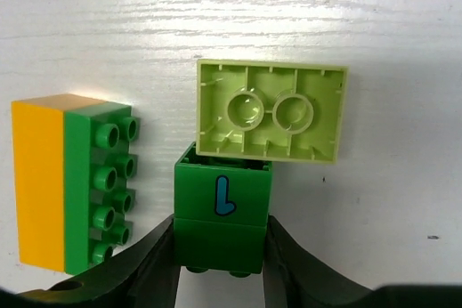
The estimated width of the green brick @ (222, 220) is 0.022 m.
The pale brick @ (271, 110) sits 0.115 m from the camera.
